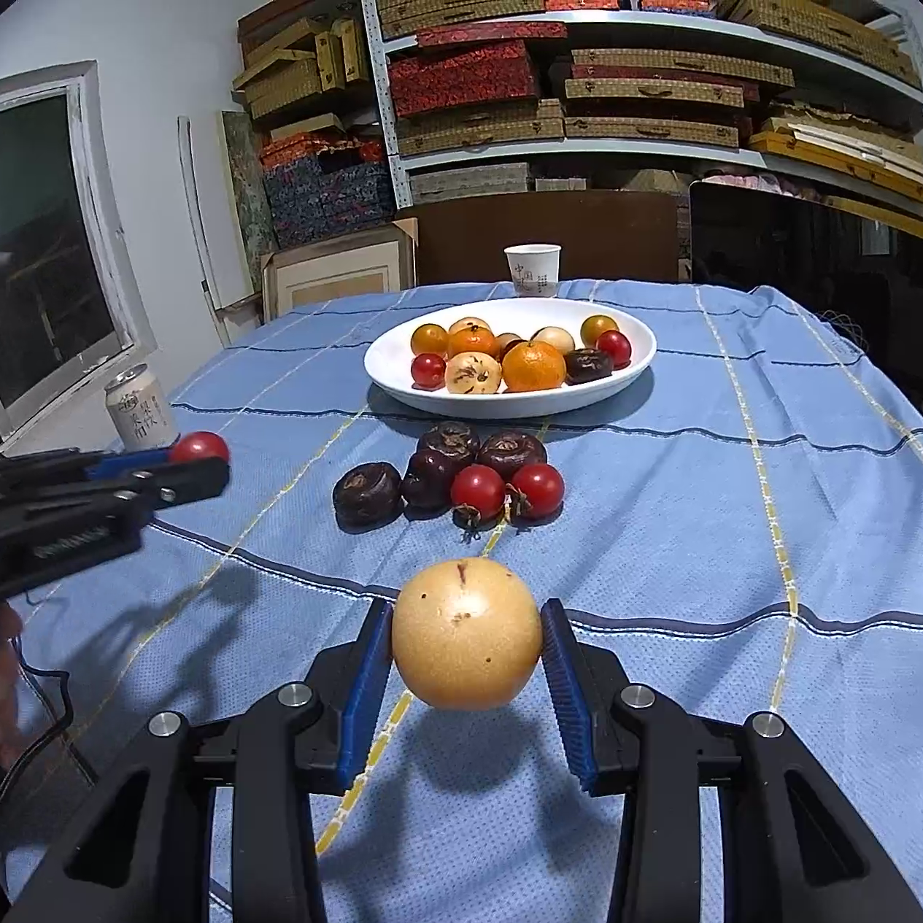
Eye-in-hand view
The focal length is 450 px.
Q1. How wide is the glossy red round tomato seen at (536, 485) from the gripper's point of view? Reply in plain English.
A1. The breadth of the glossy red round tomato seen at (536, 485) is about 2.8 centimeters.

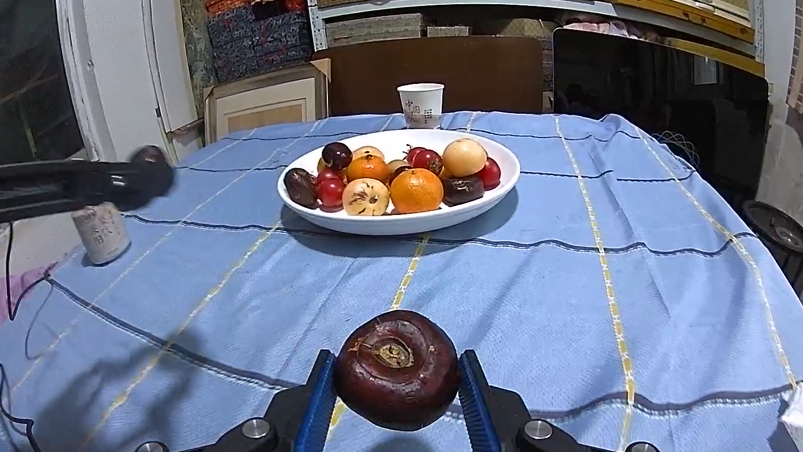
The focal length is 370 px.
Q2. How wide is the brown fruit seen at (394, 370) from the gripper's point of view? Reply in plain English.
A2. The breadth of the brown fruit seen at (394, 370) is about 4.0 centimeters.

